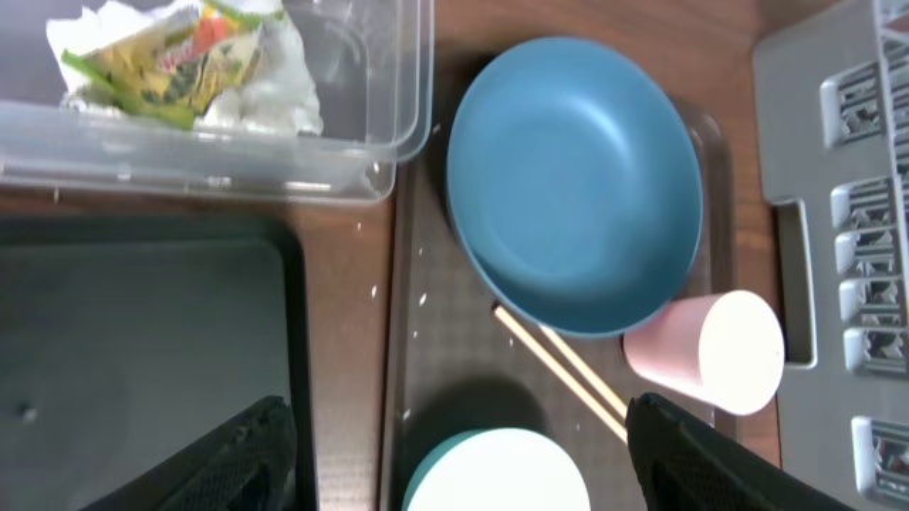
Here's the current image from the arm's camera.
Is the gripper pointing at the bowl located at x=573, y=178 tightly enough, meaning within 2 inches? no
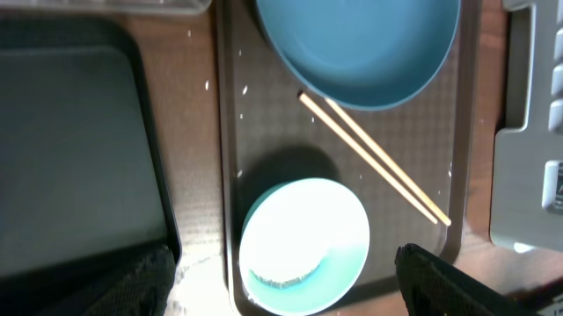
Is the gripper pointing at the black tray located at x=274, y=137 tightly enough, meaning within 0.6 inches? no
